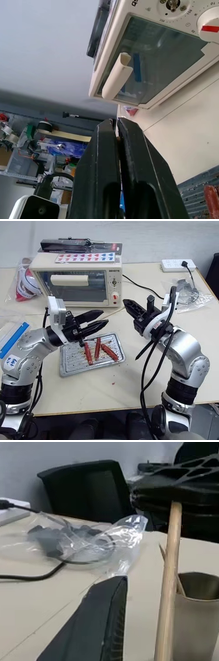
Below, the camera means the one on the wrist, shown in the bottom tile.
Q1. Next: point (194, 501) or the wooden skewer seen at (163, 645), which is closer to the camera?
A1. The wooden skewer seen at (163, 645) is closest.

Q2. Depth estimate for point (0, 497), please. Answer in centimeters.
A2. 92 centimeters, roughly.

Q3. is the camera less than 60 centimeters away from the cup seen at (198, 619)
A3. yes

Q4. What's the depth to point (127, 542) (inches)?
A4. I'd estimate 23 inches.

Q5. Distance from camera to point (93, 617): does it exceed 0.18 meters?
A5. no

